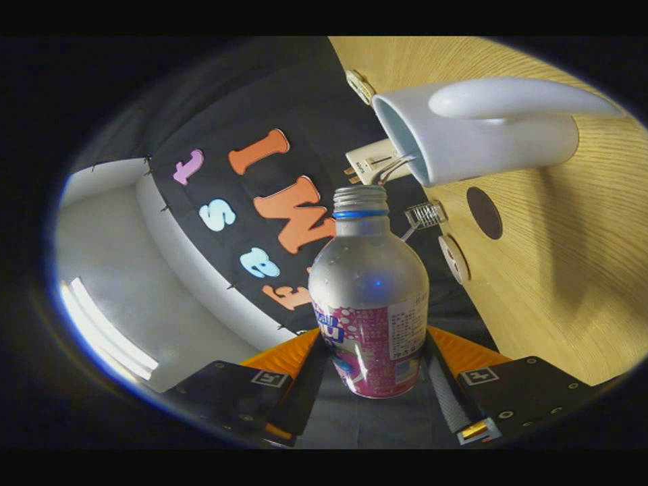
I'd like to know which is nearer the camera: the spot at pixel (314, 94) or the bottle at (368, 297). The bottle at (368, 297) is closer.
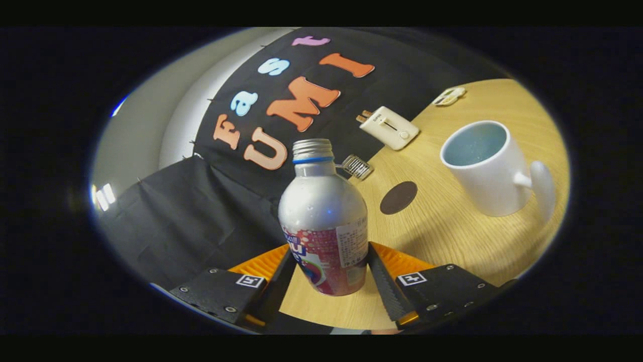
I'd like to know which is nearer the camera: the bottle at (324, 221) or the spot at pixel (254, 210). The bottle at (324, 221) is closer.
